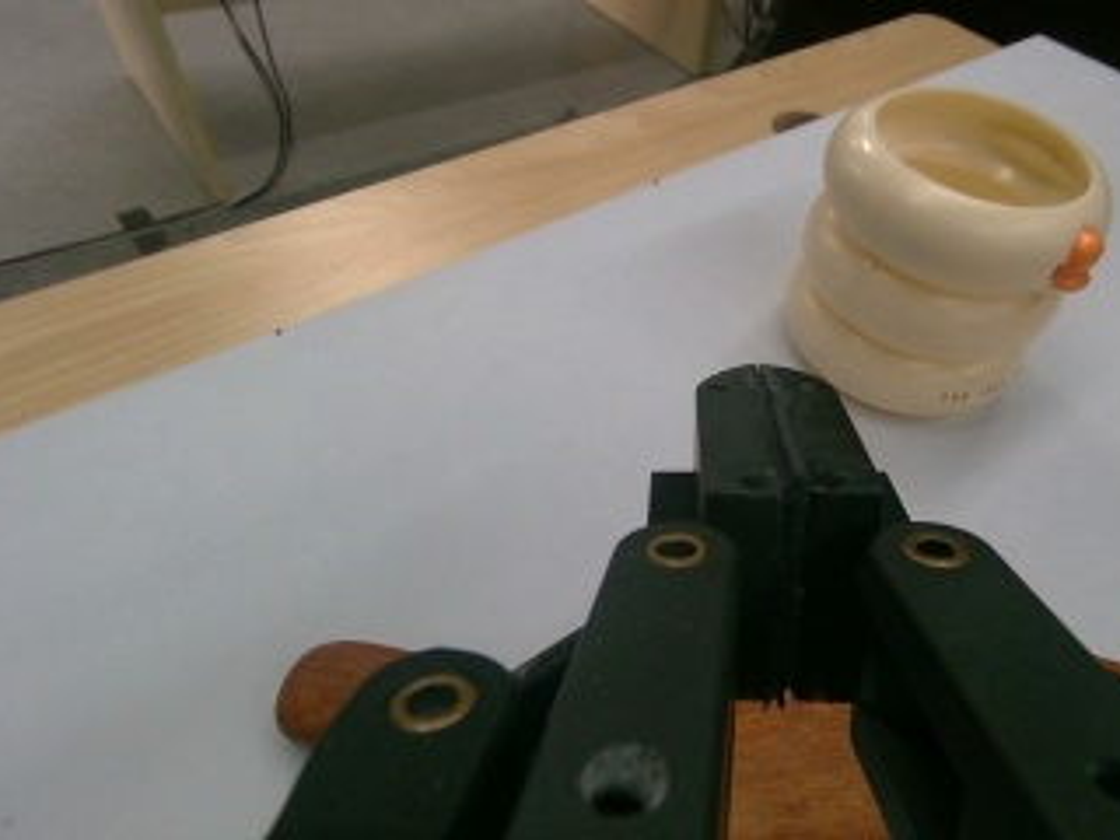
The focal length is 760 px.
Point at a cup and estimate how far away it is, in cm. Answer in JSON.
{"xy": [943, 246], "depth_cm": 24.8}
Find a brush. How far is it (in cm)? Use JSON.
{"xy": [796, 775], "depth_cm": 21.5}
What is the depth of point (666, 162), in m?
0.449
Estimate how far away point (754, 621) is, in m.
0.084
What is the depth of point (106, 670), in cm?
21.5
